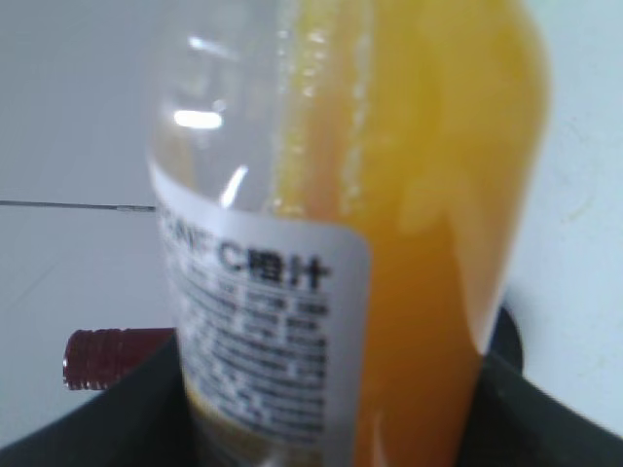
> How far away from the viewer does point (609, 267) sit?
A) 8 inches B) 12 inches C) 17 inches
A
> How far away from the viewer does point (595, 284) sit?
A) 4 inches B) 2 inches C) 8 inches
C
> How far away from the viewer does point (159, 365) sit?
A) 1 inch B) 4 inches C) 2 inches
B
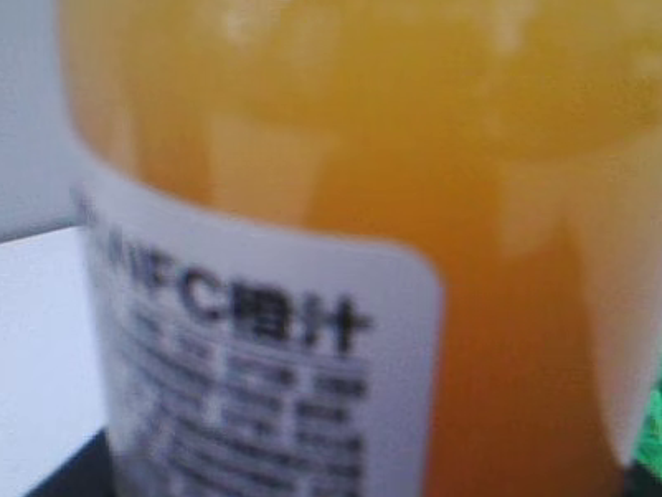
> How far away from the viewer does point (38, 17) sit?
A) 9 inches B) 13 inches
A
> How far away from the viewer does point (73, 265) sit?
A) 9 inches B) 17 inches
A
> How far away from the viewer does point (27, 373) sit?
A) 15 inches B) 4 inches C) 8 inches D) 2 inches
C
